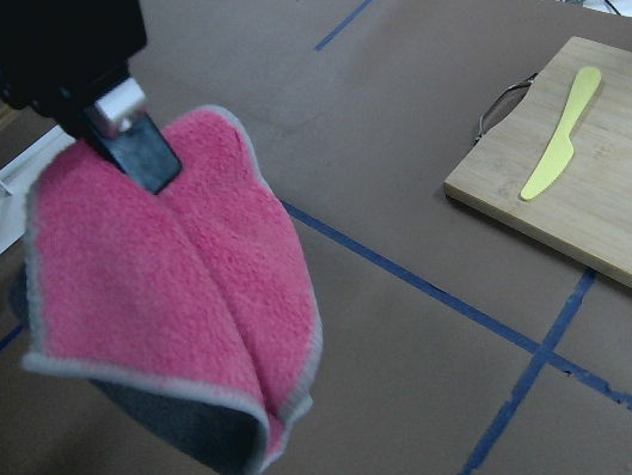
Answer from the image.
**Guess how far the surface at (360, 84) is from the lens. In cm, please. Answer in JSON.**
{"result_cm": 63.1}

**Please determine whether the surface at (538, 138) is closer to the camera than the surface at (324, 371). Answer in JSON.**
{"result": false}

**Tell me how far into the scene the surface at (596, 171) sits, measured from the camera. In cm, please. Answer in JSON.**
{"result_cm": 47.9}

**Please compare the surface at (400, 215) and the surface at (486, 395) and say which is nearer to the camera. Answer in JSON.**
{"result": "surface at (486, 395)"}

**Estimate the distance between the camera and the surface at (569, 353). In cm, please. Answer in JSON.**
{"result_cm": 41.1}

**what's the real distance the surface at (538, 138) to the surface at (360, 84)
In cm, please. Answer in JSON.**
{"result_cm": 21.3}

